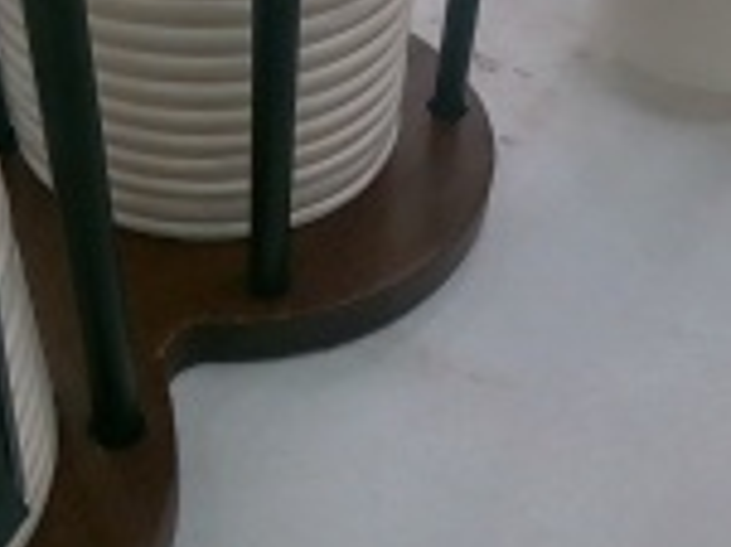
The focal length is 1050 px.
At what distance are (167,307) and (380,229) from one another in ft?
0.140

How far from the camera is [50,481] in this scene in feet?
0.505

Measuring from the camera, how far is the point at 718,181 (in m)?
0.233

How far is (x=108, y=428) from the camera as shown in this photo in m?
0.157

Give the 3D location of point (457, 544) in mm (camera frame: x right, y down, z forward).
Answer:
(15, 42, 163)

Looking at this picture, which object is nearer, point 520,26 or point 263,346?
point 263,346

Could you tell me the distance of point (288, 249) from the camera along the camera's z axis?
17.9cm

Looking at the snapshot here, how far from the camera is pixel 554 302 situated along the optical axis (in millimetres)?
203

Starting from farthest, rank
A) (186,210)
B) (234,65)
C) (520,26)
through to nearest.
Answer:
(520,26) > (186,210) > (234,65)

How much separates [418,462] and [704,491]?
4.9cm

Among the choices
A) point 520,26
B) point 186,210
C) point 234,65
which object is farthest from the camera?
point 520,26

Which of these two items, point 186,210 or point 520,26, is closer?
point 186,210

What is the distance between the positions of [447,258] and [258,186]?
0.048m

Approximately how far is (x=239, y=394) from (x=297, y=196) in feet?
0.121

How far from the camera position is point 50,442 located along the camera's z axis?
0.153m

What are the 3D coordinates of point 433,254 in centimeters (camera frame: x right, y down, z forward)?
(1.3, -0.3, 19.5)

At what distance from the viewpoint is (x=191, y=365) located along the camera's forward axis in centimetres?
18.4

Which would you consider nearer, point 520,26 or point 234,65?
point 234,65

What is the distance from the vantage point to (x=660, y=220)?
0.732 ft

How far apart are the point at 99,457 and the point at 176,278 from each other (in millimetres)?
38

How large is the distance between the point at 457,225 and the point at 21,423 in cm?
9.3

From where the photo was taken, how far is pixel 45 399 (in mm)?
152

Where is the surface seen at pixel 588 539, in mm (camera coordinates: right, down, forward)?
(36, 43, 166)
